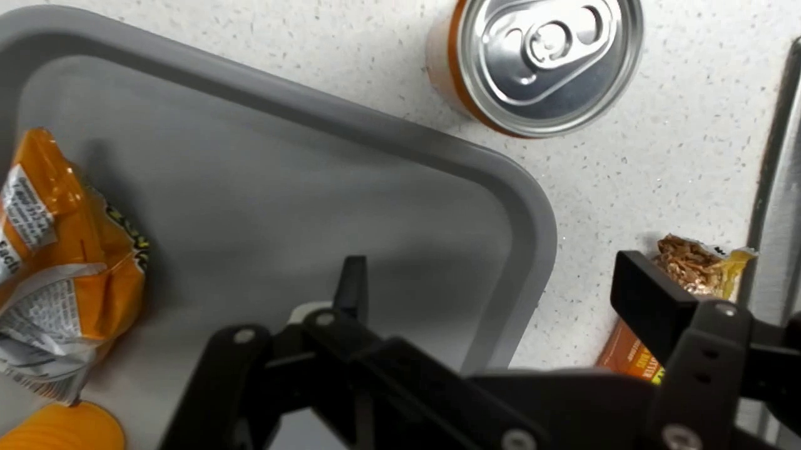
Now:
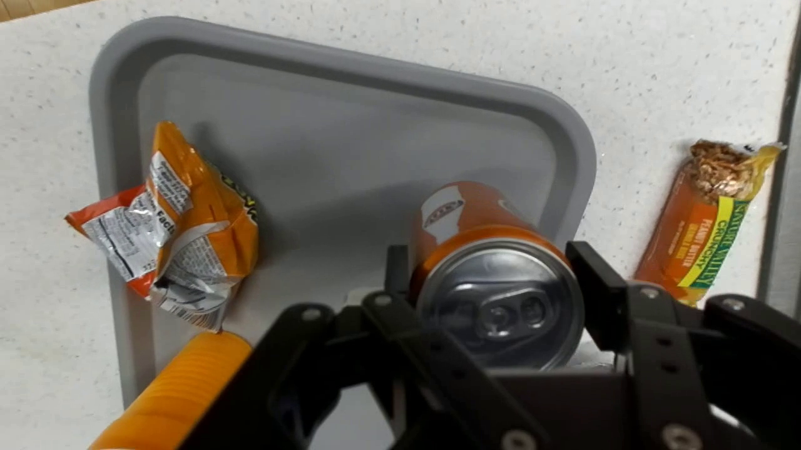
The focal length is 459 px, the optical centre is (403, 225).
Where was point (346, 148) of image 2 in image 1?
[273, 193]
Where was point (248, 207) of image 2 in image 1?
[137, 250]
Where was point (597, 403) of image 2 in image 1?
on the gripper
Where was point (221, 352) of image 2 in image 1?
[75, 431]
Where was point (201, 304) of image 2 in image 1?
[45, 369]
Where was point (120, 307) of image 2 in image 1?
out of view
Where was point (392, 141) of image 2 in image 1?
[328, 192]
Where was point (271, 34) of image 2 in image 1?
[200, 49]
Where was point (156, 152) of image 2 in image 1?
[16, 166]
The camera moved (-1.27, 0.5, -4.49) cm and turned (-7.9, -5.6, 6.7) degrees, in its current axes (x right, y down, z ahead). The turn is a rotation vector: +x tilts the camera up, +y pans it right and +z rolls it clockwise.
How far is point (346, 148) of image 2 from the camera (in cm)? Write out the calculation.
In image 1: (273, 193)
Lens distortion: small
Corrected for the turn = (273, 193) rotated by (7.9, 5.6, -6.7) degrees = (312, 143)
Parallax in x = 312 − 346 = -34 px
Pixels from centre = 312 − 403 = -91 px
Depth = (focal length × move right − pixels from centre × move ahead) ÷ parallax = (459 × (-1.27) − (-91) × (-4.49)) ÷ (-34) = (-582.93 − 408.59) ÷ (-34) = -991.52 ÷ (-34) = 29.2 cm
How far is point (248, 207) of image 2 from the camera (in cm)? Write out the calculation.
In image 1: (137, 250)
Lens distortion: small
Corrected for the turn = (137, 250) rotated by (7.9, 5.6, -6.7) degrees = (195, 214)
Parallax in x = 195 − 248 = -53 px
Pixels from centre = 195 − 403 = -208 px
Depth = (focal length × move right − pixels from centre × move ahead) ÷ parallax = (459 × (-1.27) − (-208) × (-4.49)) ÷ (-53) = (-582.93 − 933.92) ÷ (-53) = -1516.85 ÷ (-53) = 28.6 cm
